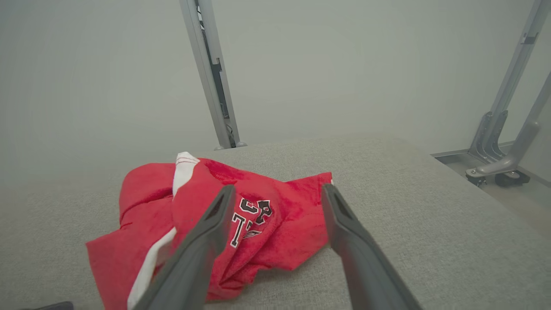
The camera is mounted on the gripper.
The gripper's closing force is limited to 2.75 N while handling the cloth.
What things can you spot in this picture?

I can see a crumpled red and white garment, two dark gripper fingers, a grey speckled surface, a pale wall and some grey metal posts or frames.

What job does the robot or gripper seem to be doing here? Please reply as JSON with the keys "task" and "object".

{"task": "picking up or folding a garment", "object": "red and white clothing"}

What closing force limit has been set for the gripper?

The gripper's closing force is limited to 2.75 N.

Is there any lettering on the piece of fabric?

Yes, there are dark letters with pale outlines on it.

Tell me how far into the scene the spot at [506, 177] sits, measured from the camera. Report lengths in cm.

The spot at [506, 177] sits about 74.5 centimeters away.

